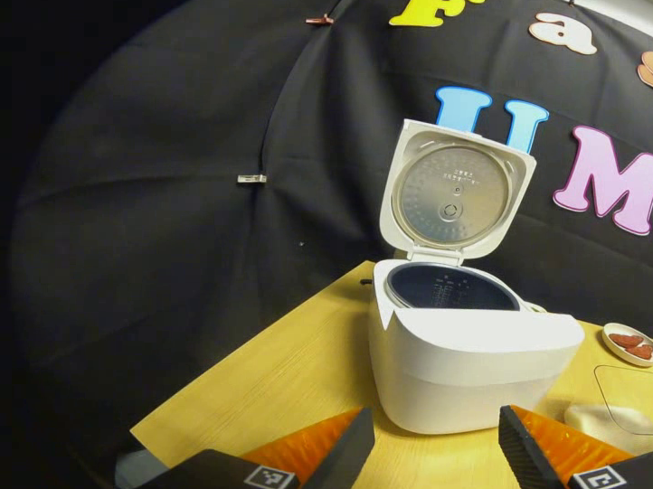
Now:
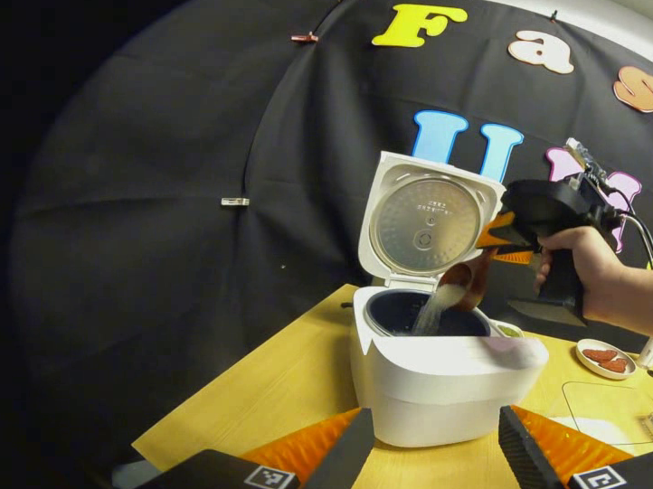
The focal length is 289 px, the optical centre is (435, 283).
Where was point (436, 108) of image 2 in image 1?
[458, 84]
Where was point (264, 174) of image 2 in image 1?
[282, 152]
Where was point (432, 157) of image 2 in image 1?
[457, 128]
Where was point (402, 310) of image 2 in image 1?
[425, 284]
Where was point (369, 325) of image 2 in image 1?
[390, 298]
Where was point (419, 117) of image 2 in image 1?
[441, 92]
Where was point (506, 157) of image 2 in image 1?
[532, 134]
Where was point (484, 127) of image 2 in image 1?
[508, 104]
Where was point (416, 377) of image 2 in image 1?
[440, 353]
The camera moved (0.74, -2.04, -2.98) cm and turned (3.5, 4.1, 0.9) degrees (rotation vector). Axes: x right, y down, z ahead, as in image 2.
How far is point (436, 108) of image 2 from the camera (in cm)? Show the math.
Match in image 1: (458, 84)
Lens distortion: too large to triangulate
Depth by eye ≈ 73.1 cm
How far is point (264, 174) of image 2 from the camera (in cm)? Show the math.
Match in image 1: (282, 152)
Lens distortion: too large to triangulate
Depth by eye ≈ 73.0 cm
